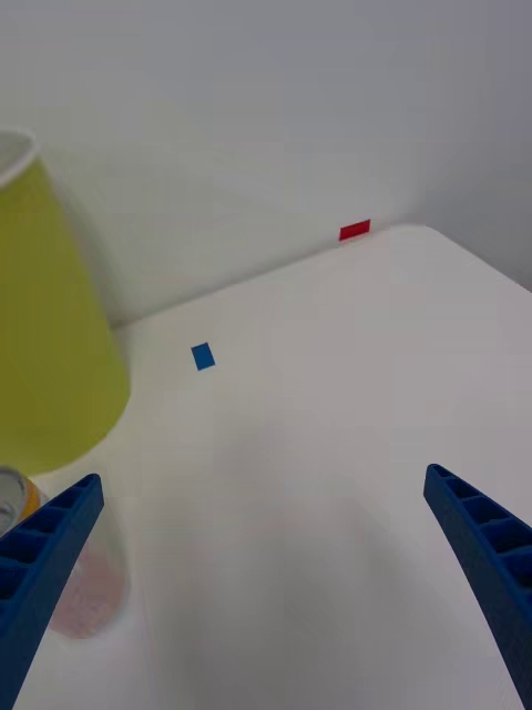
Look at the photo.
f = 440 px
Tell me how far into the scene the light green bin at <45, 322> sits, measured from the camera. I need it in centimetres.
30.8 centimetres
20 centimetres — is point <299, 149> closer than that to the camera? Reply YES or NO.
NO
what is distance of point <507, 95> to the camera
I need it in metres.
0.499 metres
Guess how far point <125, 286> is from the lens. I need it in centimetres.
48.0 centimetres
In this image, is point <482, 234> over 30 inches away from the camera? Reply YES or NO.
NO
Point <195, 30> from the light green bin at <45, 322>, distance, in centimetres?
26.5 centimetres
